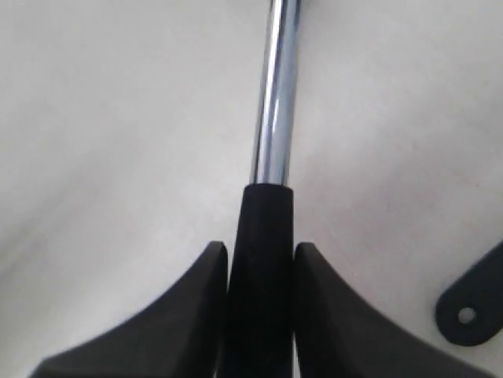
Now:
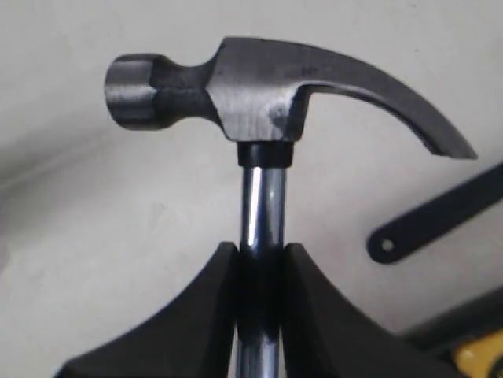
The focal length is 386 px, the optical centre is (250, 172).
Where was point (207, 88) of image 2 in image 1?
moved
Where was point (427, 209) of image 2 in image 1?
out of view
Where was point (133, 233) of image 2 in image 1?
hidden
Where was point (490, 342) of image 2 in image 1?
out of view
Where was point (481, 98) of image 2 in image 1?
out of view
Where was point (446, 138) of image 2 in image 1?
moved
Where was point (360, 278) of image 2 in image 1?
hidden
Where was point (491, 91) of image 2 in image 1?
out of view
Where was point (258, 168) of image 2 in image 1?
moved
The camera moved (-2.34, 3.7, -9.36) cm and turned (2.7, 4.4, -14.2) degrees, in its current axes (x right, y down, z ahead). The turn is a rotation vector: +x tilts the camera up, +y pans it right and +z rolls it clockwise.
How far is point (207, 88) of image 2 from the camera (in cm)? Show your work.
In image 1: it moved, so can't triangulate
Depth by eye ≈ 10.1 cm
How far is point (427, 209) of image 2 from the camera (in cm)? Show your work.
In image 1: out of view, so can't triangulate
Depth by eye ≈ 25.4 cm
